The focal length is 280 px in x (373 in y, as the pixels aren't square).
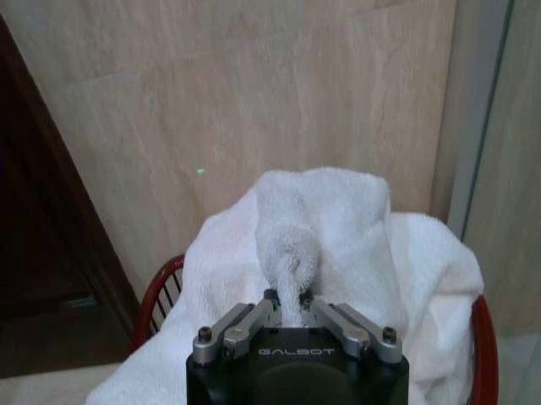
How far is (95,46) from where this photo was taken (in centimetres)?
35.9

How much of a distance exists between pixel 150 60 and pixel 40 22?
0.452 feet

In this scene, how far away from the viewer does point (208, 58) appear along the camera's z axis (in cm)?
36.3

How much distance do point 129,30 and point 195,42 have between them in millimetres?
85

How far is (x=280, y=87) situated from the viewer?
1.224 ft

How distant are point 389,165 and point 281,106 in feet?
0.58

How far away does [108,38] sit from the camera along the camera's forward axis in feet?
1.16

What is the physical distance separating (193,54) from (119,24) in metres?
0.10

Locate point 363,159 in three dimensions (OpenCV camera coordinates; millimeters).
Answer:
(135, -53, 409)

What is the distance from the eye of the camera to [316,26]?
1.114ft

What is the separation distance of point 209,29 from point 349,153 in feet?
0.76

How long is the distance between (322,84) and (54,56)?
36.2 centimetres

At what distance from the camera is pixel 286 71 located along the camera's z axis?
36.5 cm

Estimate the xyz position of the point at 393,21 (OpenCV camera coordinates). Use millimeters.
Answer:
(146, -169, 330)

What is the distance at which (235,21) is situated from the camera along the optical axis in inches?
13.48

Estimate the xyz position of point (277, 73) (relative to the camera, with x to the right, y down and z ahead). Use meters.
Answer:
(0.006, -0.134, 0.367)

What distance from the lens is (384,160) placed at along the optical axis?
0.41 metres

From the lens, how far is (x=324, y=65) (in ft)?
1.18
